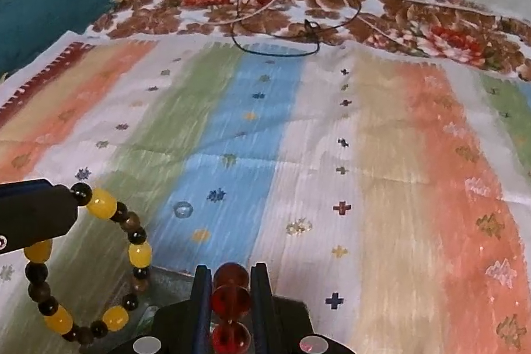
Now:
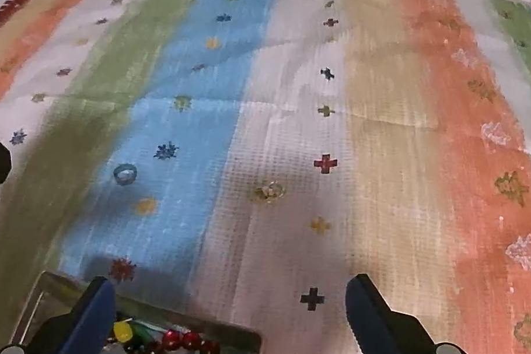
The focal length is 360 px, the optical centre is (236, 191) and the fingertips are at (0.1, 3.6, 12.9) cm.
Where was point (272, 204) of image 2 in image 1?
[301, 236]
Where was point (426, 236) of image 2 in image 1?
[421, 260]
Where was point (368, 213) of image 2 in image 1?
[375, 244]
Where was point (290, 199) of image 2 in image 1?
[315, 233]
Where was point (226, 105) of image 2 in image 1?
[264, 164]
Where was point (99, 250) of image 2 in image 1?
[162, 264]
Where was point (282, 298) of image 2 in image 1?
[310, 303]
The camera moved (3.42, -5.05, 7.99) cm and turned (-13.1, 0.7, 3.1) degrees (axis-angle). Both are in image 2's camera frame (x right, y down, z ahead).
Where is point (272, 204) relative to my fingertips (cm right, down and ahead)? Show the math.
Match in image 1: (301, 236)
Lens distortion: small
Without the rotation = (301, 236) rotated by (13.1, -0.7, -3.1) degrees = (296, 150)
Shift in y = 150 − 204 = -54 px
Pixels from centre = 150 − 191 = -41 px
Depth = (focal length × move down − pixels from centre × move ahead) / shift = (360 × (-5.05) − (-41) × 7.99) / (-54) = (-1818 − (-327.59)) / (-54) = -1490.41 / (-54) = 27.6 cm
Right of the camera = (x − centre x) × depth / focal length = (272 − 236) × 27.6 / 360 = 2.8 cm
Down from the camera = (y − centre y) × depth / focal length = (204 − 191) × 27.6 / 360 = 1.0 cm
Offset = (right, down, depth) − fingertips = (2.8, 1.0, 27.6) − (0.1, 3.6, 12.9) = (2.7, -2.6, 14.7) cm
If I closed now, would that point be between the fingertips? no
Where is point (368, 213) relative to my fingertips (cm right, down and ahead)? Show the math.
Match in image 1: (375, 244)
Lens distortion: small
Without the rotation = (375, 244) rotated by (13.1, -0.7, -3.1) degrees = (370, 154)
Shift in y = 154 − 213 = -59 px
Pixels from centre = 154 − 191 = -37 px
Depth = (focal length × move down − pixels from centre × move ahead) / shift = (360 × (-5.05) − (-37) × 7.99) / (-59) = (-1818 − (-295.63)) / (-59) = -1522.37 / (-59) = 25.8 cm
Right of the camera ≈ 9.9 cm
Down from the camera ≈ 1.6 cm
Offset = (right, down, depth) − fingertips = (9.9, 1.6, 25.8) − (0.1, 3.6, 12.9) = (9.8, -2.0, 12.9) cm
If I closed now, would that point be between the fingertips? no
